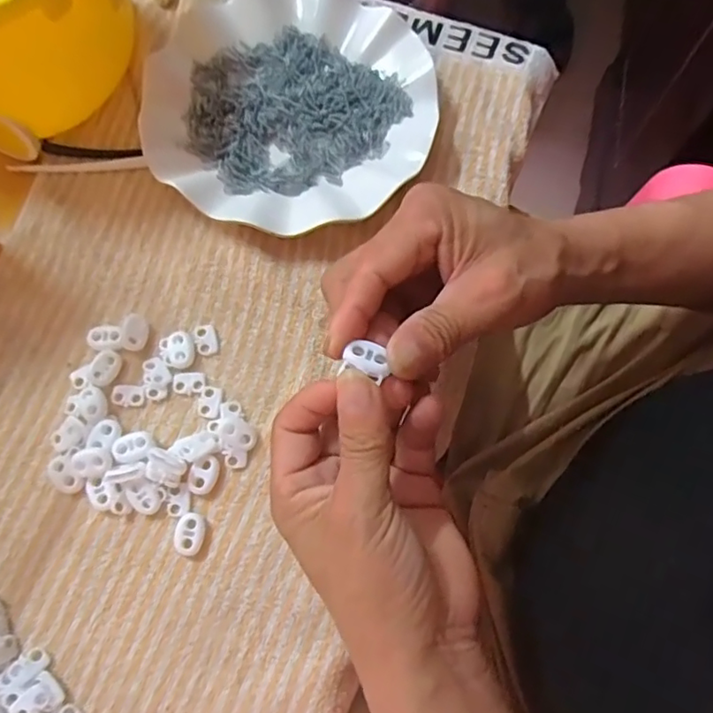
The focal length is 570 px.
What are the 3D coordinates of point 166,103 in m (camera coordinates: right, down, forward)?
(-0.122, -0.161, 0.377)

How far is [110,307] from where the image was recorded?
0.344 m

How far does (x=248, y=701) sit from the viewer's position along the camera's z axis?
0.273 meters

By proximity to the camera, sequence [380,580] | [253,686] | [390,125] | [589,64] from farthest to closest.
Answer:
[589,64]
[390,125]
[253,686]
[380,580]

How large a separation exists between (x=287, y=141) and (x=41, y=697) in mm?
348

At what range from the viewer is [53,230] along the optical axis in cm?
35.8

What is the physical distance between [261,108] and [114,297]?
0.156 meters

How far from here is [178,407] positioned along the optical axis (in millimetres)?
325

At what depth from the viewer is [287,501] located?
252 mm

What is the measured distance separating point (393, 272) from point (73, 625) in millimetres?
244

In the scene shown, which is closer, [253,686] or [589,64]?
[253,686]

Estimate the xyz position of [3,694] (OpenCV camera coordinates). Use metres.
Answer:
(-0.175, 0.167, 0.266)

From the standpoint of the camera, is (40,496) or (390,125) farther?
(390,125)

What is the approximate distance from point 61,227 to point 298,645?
28.7 centimetres

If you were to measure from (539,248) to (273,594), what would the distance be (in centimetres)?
21.7

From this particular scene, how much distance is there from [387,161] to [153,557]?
0.274m

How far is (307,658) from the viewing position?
0.920 feet

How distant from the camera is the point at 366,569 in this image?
0.213 m

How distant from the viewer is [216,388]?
0.328m

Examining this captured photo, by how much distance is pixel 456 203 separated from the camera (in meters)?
0.258

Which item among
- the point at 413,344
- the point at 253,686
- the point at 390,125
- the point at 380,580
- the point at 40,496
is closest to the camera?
the point at 380,580

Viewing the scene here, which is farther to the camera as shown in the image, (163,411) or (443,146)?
(443,146)

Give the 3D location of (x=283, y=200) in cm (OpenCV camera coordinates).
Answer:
(-4.6, -9.7, 36.3)
